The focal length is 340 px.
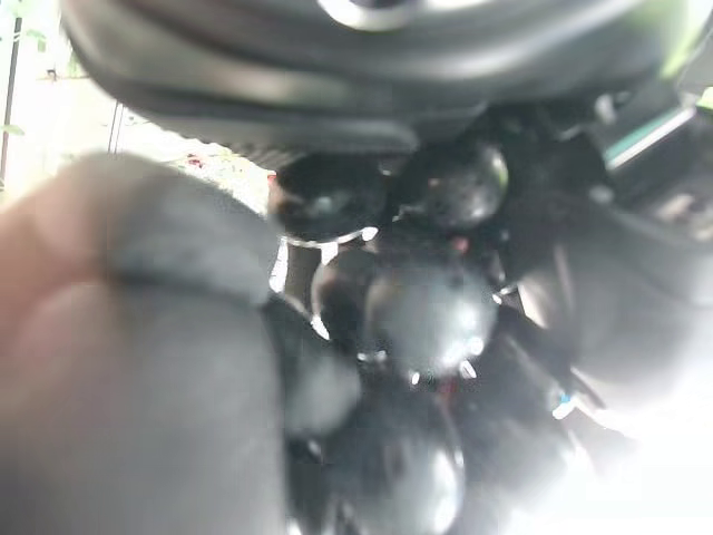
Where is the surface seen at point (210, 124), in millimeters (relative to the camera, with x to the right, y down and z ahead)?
(-30, -28, 61)

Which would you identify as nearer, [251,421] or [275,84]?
[275,84]

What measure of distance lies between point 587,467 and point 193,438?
9.7cm

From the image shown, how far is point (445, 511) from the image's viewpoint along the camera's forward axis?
2.61 inches

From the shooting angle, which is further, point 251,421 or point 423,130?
point 251,421

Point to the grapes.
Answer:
(429, 313)

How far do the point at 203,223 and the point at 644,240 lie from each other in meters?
0.100

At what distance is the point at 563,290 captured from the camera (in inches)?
3.09

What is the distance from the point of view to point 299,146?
0.215 ft

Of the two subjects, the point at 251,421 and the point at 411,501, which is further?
the point at 251,421

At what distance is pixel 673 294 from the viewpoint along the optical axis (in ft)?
0.203

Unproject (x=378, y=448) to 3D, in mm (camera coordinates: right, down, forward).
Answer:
(1, 33, 66)

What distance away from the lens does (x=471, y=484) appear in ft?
0.264

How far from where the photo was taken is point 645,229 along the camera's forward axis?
0.063 meters

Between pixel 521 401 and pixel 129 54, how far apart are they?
0.102 m

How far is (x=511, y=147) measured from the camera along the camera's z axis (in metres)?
0.076

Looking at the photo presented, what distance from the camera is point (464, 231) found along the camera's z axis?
8.3 cm

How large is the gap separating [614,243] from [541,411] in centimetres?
4.2
